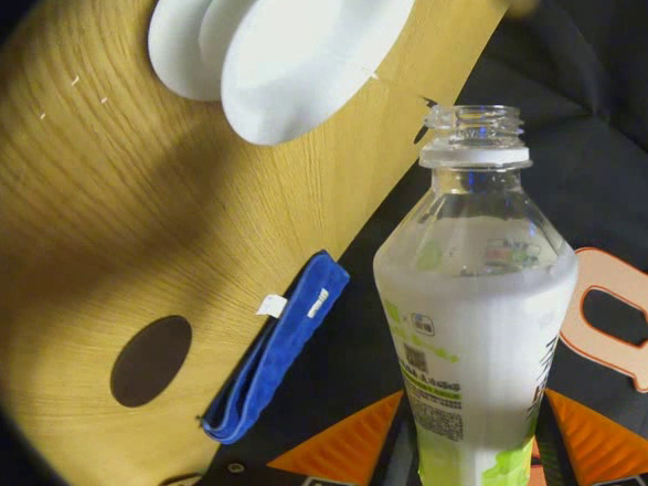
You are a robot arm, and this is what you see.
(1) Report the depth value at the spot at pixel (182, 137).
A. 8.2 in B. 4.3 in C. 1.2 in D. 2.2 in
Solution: A
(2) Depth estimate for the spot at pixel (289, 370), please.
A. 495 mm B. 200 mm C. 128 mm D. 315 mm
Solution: A
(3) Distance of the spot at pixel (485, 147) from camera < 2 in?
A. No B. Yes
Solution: A
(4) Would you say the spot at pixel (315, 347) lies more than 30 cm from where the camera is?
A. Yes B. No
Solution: A
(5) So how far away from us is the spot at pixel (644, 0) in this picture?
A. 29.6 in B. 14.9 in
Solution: B
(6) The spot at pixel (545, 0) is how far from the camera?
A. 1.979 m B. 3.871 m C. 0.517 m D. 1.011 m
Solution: C
